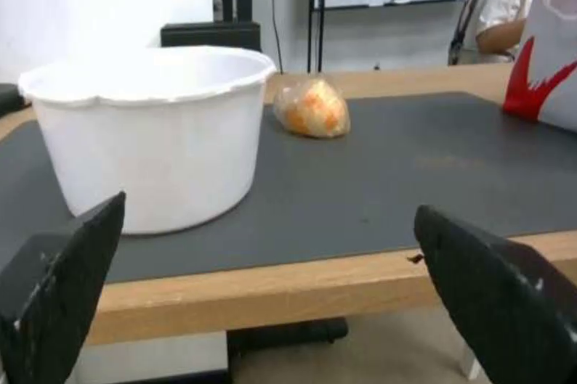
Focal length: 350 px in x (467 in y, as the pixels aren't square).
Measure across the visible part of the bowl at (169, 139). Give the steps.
True span ≈ 18.7 cm
Edge pixels: (45, 145), (259, 136)
Span in pixels = sqrt((259 - 45)^2 + (145 - 136)^2) = 214 px
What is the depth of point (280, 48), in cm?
298.0
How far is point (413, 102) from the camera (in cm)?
61.6
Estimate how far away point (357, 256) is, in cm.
28.8
